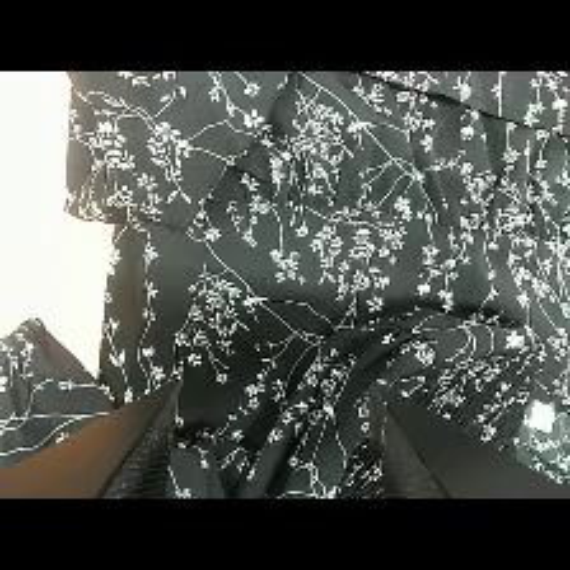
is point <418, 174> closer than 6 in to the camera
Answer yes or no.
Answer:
no
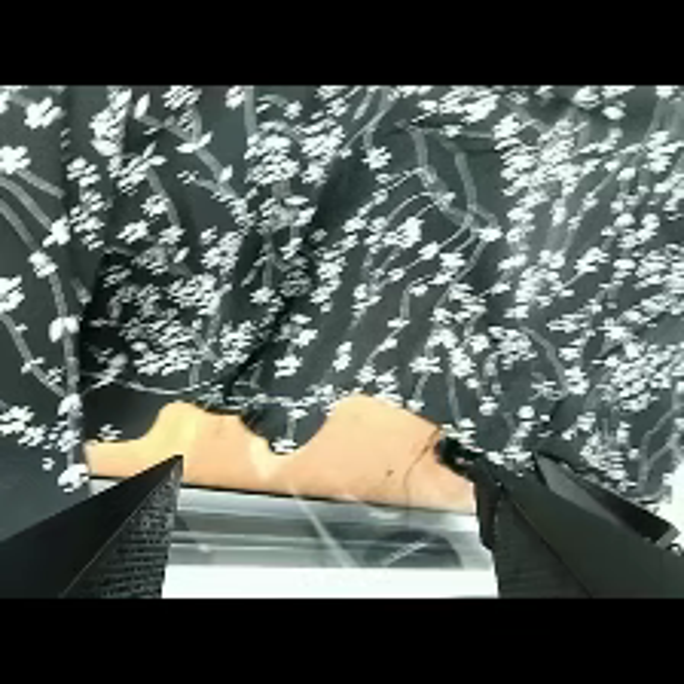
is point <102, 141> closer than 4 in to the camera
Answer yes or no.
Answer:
no
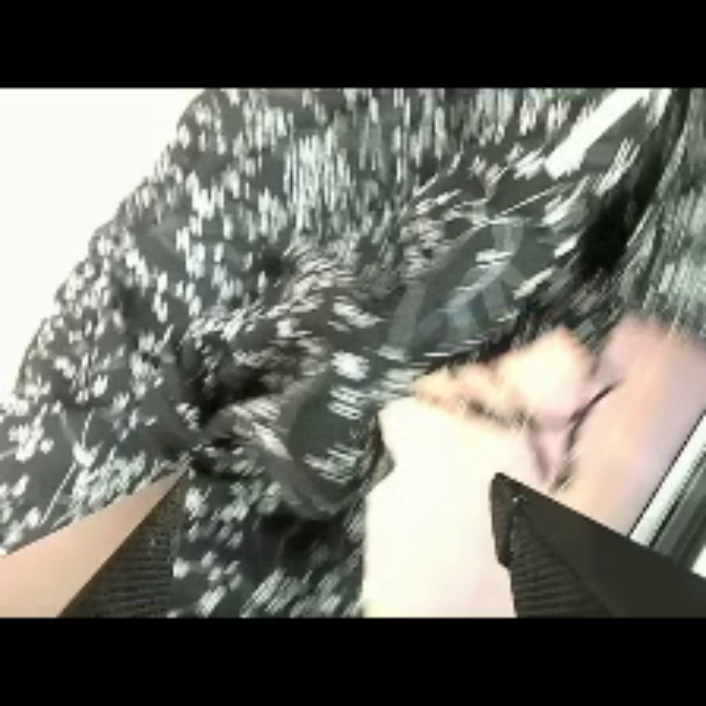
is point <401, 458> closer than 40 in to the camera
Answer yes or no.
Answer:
yes
